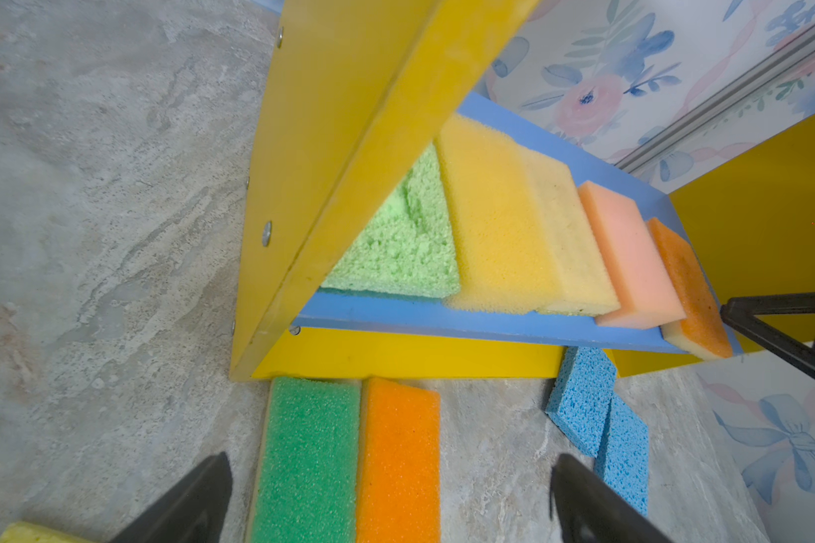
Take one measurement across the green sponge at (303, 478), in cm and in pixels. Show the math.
Actual size ≈ 6.7 cm
Edge pixels: (258, 473), (355, 484)
Size in the image = √((355 − 258)² + (484 − 473)²) = 98 px
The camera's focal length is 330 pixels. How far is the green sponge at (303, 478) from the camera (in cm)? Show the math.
Distance from the camera = focal length × actual size ÷ size in the image = 330 × 6.7 ÷ 98 = 22.6 cm
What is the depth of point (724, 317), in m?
0.289
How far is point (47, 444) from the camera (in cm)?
18.7
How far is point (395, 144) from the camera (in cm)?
6.2
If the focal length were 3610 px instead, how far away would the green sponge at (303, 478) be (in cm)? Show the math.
Distance from the camera = focal length × actual size ÷ size in the image = 3610 × 6.7 ÷ 98 = 246.8 cm
